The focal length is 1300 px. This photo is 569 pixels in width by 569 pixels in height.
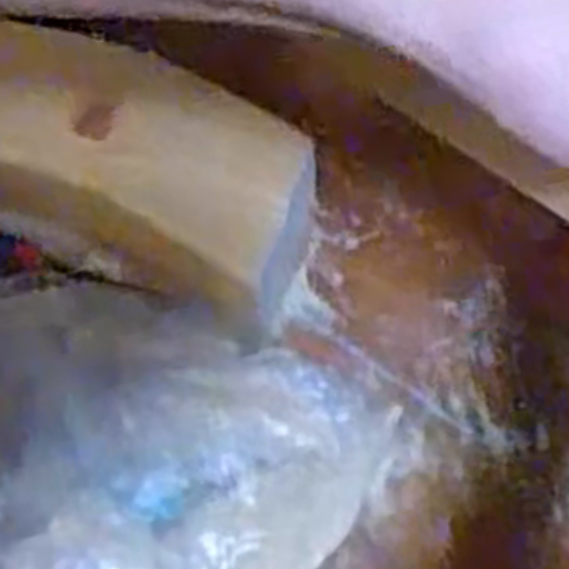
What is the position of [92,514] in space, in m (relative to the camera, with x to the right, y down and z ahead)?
(-0.103, 0.123, 0.716)

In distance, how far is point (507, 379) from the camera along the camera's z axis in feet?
2.527

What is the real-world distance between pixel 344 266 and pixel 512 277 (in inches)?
4.16

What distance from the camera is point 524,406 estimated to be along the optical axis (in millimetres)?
764

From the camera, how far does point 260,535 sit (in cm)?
70.9

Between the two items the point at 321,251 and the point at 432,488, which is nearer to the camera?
the point at 432,488

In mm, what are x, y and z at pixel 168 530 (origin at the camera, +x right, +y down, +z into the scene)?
(-61, 130, 708)

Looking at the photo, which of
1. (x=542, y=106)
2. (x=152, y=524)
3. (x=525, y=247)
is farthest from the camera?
(x=525, y=247)

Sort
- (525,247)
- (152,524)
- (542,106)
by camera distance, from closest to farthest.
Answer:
(542,106) < (152,524) < (525,247)

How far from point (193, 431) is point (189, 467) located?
0.019m

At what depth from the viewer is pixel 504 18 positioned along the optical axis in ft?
0.993

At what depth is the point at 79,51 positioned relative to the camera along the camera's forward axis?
2.672 ft

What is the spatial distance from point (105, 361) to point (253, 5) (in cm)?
47.3

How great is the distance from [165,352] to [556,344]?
233 mm

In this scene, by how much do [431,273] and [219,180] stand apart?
14.6 centimetres

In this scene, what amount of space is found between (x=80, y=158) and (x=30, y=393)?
14.0 centimetres

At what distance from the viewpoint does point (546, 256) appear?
0.786 m

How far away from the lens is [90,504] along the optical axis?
71.6 cm

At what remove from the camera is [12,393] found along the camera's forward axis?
30.23 inches

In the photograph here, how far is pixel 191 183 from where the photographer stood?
2.511 ft

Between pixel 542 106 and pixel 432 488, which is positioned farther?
pixel 432 488

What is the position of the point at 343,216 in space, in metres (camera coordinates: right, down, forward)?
(0.037, -0.043, 0.821)

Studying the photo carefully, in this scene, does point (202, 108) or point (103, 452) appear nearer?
point (103, 452)
